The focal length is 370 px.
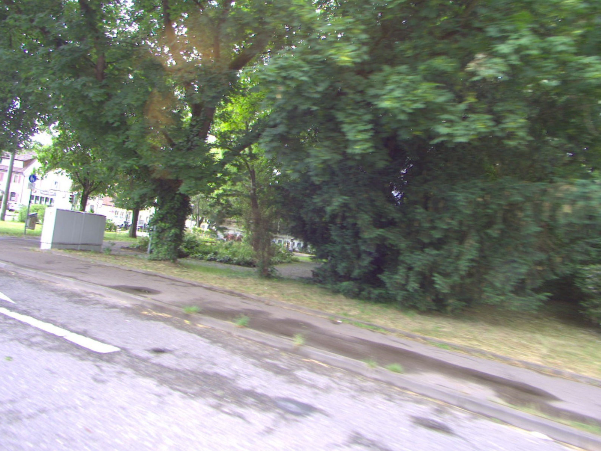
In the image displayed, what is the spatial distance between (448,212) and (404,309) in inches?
101

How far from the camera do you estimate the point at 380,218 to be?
840 centimetres

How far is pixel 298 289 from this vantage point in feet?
32.7

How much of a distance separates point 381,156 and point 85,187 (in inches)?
1338

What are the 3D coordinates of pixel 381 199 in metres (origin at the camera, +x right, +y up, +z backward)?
(1.61, 0.51, -7.44)

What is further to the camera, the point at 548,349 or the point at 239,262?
the point at 239,262

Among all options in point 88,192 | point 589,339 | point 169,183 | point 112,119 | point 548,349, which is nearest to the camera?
point 548,349

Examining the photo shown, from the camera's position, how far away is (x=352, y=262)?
972 centimetres

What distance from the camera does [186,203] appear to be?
12349mm

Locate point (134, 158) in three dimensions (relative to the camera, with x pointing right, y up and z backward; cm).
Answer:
(-457, 177, -1013)

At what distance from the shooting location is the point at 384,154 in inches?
240

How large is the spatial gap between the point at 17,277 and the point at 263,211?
20.1 ft

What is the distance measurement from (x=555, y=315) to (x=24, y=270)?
497 inches

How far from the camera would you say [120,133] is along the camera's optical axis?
30.2 ft

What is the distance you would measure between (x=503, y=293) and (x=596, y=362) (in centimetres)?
162

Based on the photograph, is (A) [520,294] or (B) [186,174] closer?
(A) [520,294]

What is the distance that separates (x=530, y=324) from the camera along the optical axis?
8.10m

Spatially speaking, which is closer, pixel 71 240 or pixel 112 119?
pixel 112 119

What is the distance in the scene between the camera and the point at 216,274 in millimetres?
11571

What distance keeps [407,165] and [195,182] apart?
552 cm

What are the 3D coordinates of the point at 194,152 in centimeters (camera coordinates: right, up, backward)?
(-321, 214, -1122)

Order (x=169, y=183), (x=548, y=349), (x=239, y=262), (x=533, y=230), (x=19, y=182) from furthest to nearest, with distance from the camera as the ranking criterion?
(x=19, y=182)
(x=239, y=262)
(x=169, y=183)
(x=548, y=349)
(x=533, y=230)

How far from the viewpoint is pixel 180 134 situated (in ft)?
31.2
